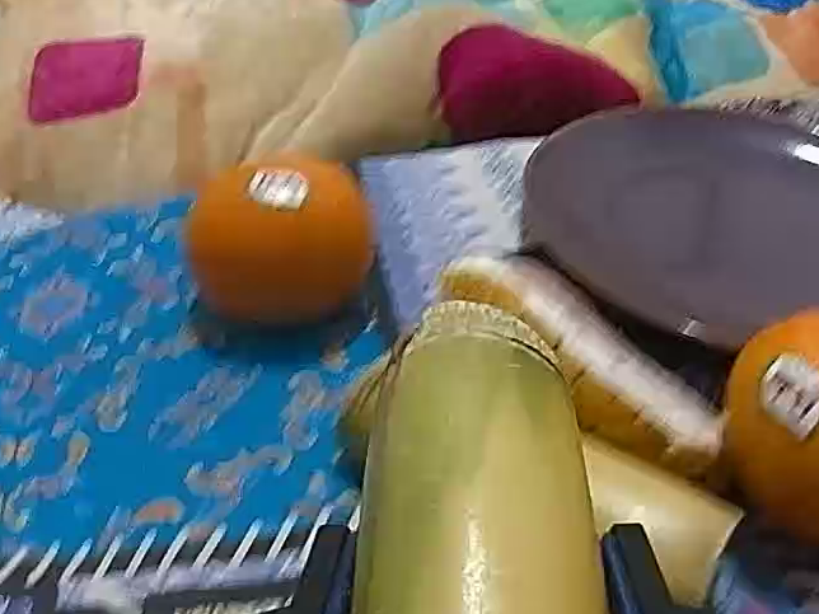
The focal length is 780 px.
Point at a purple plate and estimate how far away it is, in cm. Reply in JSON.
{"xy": [738, 218], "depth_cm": 31.9}
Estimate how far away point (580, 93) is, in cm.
52.0
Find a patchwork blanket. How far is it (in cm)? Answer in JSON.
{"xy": [433, 40], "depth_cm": 50.4}
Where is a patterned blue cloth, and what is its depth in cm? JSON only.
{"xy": [64, 395], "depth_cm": 23.9}
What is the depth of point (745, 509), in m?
0.21
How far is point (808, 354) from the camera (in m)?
0.18
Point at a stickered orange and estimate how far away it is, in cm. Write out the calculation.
Pixel: (280, 256)
Endpoints: (188, 253), (372, 229)
Size in the image = sqrt((372 - 188)^2 + (253 - 229)^2) = 186 px
Actual size: about 6.2 cm
Depth = focal length * actual size / size in the image = 780 * 6.2 / 186 = 26.0 cm
